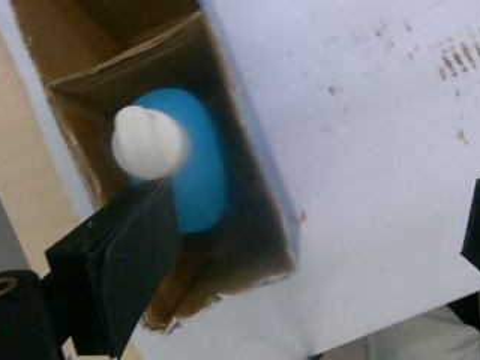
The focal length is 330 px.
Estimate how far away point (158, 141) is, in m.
0.146
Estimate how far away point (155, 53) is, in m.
0.190
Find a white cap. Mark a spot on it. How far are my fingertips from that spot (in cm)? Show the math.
Where the fingertips would meet: pixel (319, 199), depth ≈ 11.2 cm
White cap: pixel (168, 158), depth ≈ 15.1 cm
Ahead = object depth - fingertip depth = 15.1 - 11.2 = 3.9 cm
Right of the fingertips ≈ -6.6 cm
Down from the fingertips ≈ -1.7 cm
Distance = sqrt(ahead^2 + right^2 + down^2) = sqrt(3.9^2 + (-6.6)^2 + (-1.7)^2) = 7.9 cm
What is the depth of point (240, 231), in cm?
33.7
